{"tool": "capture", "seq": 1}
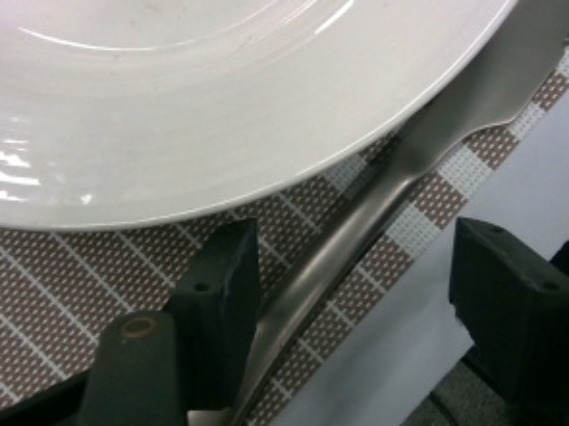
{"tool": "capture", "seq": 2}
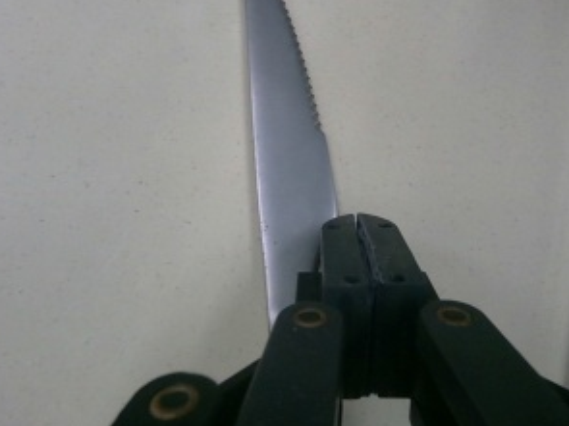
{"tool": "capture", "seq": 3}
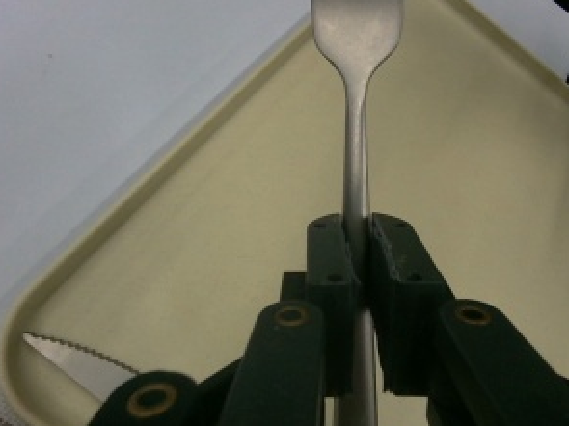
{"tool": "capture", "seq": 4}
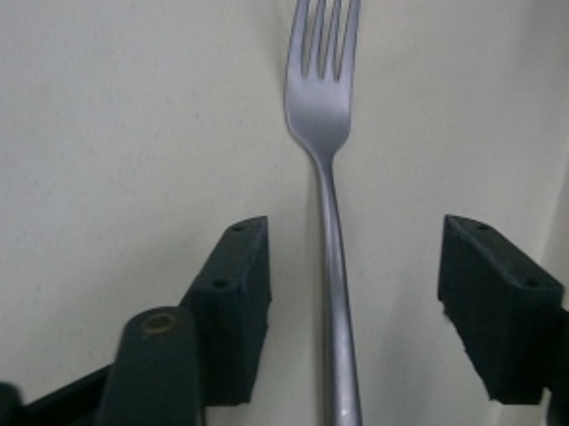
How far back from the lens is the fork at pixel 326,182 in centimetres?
13.6 cm

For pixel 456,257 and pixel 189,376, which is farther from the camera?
pixel 456,257

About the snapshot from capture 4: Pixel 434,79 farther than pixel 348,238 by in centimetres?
2.3 cm

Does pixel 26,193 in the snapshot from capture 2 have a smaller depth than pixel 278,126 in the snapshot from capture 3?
yes

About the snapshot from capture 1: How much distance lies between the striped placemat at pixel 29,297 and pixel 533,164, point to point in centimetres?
14.5 cm

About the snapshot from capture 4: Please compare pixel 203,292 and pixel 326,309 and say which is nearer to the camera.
pixel 203,292

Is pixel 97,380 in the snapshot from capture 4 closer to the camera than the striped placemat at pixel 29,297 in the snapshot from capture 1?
yes

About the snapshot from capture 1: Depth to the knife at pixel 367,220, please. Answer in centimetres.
11.4 cm

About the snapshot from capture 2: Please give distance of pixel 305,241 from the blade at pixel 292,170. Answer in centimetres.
1.8 cm

